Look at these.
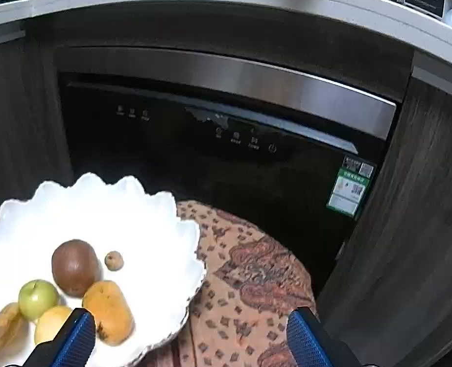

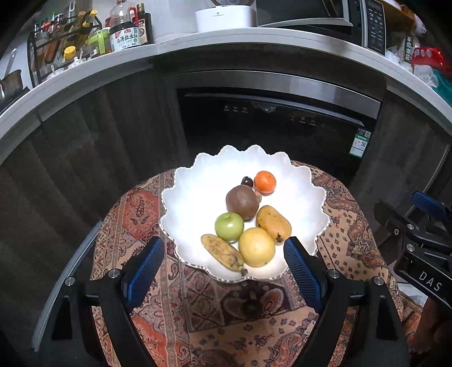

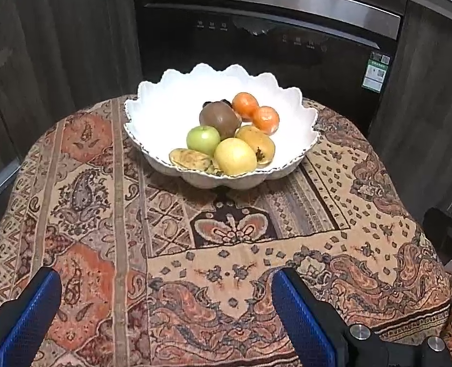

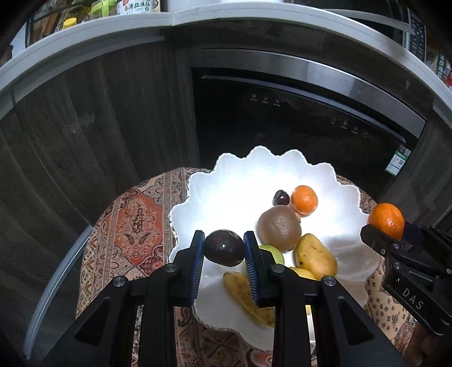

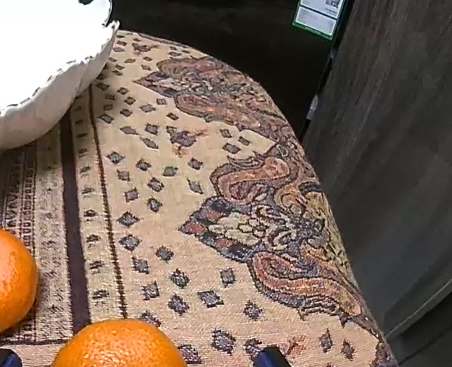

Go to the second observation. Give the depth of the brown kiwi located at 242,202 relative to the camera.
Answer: ~29.4 cm.
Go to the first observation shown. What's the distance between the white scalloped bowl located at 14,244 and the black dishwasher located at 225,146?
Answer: ~33.0 cm.
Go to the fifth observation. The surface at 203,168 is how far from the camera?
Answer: ~22.9 cm.
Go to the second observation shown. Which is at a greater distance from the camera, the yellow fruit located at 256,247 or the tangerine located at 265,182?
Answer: The tangerine.
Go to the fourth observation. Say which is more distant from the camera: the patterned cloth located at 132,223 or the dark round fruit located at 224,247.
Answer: The patterned cloth.
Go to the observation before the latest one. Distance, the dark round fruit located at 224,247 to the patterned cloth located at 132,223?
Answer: ~22.5 cm.
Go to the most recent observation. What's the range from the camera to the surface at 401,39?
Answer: ~34.5 cm.
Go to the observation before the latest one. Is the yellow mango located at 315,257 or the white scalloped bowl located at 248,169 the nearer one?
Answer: The yellow mango.
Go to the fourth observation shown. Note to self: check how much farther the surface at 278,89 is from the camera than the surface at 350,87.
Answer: ~9.0 cm.
